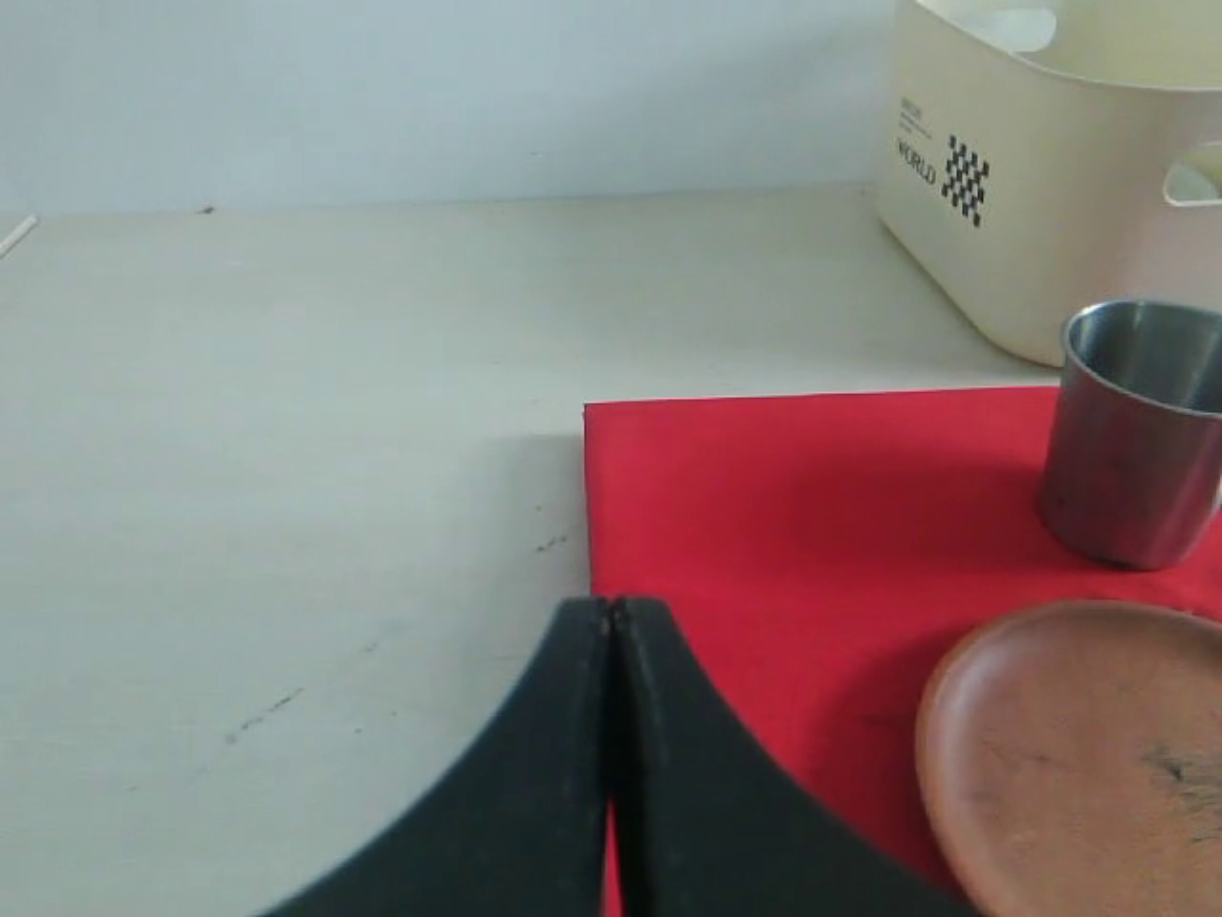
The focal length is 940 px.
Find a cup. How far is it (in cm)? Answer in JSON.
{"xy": [1137, 430], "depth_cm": 31.4}
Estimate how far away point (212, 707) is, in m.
0.317
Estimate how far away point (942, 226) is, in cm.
51.1
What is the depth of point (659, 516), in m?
0.373
